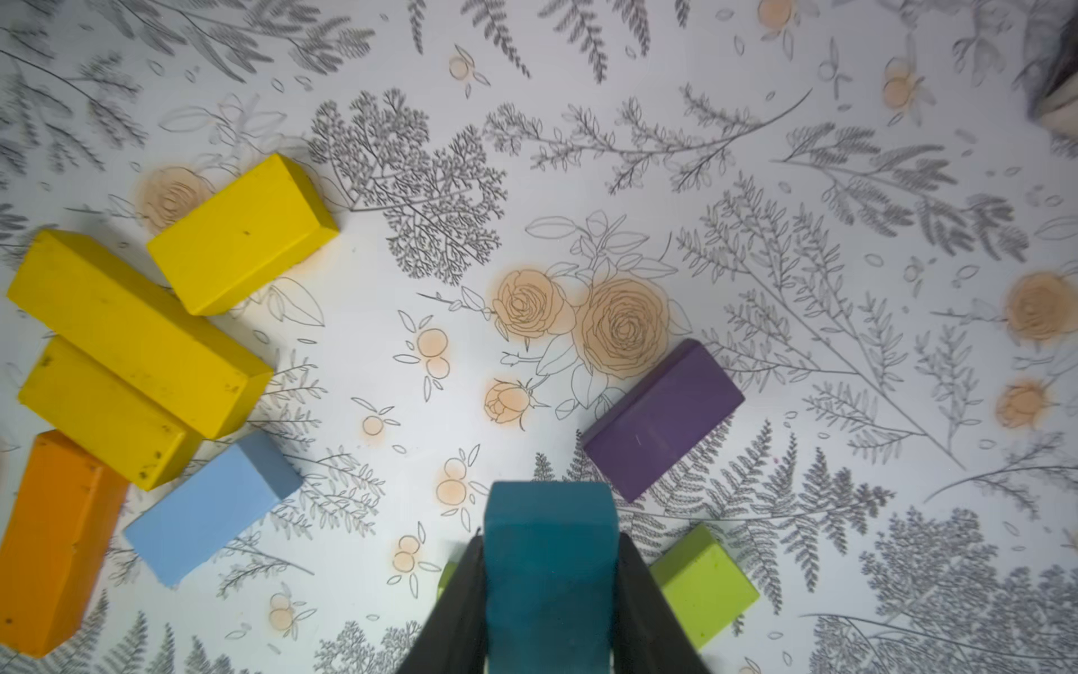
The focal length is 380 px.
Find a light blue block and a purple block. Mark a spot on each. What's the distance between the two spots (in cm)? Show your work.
Light blue block: pixel (212, 507), depth ≈ 14.9 cm
Purple block: pixel (661, 417), depth ≈ 14.7 cm
Gap across the image ≈ 18.0 cm
Depth gap = 14.9 - 14.7 = 0.2 cm
Total distance = sqrt(gap across the image^2 + depth gap^2) = sqrt(18.0^2 + 0.2^2) = 18.0 cm
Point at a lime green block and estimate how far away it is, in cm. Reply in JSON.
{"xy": [702, 586], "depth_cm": 15.2}
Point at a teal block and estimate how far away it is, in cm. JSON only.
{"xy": [551, 577], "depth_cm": 8.1}
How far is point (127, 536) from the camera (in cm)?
15.0
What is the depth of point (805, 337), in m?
0.16
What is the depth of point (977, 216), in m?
0.15
